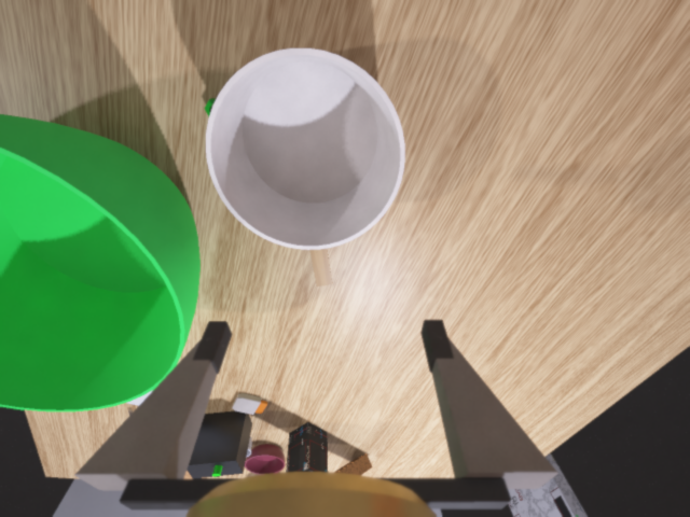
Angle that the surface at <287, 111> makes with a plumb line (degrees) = 90
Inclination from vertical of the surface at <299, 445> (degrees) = 0
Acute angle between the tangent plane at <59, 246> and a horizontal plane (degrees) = 0
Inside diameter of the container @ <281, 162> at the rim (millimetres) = 126
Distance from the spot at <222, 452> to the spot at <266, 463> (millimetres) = 177
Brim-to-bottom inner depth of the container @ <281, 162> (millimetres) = 79
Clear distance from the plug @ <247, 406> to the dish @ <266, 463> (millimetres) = 99
